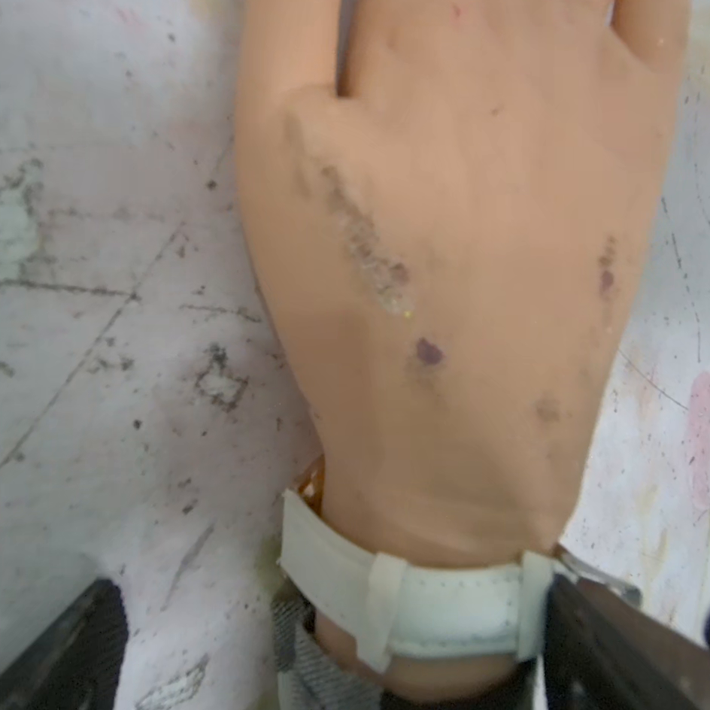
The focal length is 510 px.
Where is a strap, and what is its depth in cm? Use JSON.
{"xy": [425, 613], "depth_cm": 8.7}
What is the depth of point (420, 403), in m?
0.087
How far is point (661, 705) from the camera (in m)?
0.065
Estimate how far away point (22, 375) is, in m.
0.084
